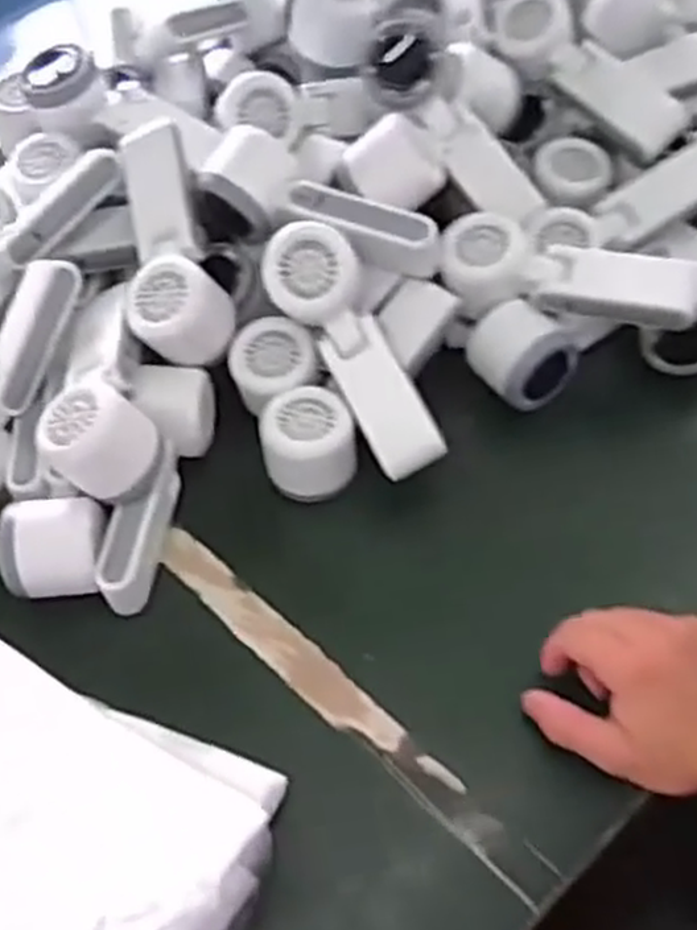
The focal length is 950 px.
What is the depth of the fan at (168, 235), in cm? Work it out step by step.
Edges: (127, 134), (201, 367)
True size ≈ 16.0 cm
Apparent size = √((201 - 127)² + (367 - 134)²) = 244 px
Distance = focal length · true size / apparent size = 950 · 16.0 / 244 = 62.3 cm
